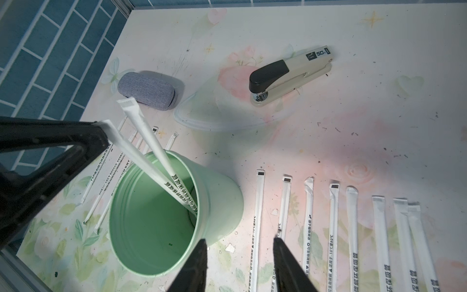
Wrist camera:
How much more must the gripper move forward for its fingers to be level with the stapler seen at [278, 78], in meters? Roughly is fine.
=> 0.24 meters.
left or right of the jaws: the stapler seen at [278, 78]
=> Right.
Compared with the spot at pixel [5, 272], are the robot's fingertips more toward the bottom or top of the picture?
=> Top.
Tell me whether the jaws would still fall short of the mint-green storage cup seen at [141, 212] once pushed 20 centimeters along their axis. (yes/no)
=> No.
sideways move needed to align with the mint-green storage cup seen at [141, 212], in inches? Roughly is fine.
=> 5 inches to the left.
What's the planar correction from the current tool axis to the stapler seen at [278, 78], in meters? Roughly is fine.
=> 0.07 meters to the right, then 0.07 meters up.
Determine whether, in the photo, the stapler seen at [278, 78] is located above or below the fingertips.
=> Above.
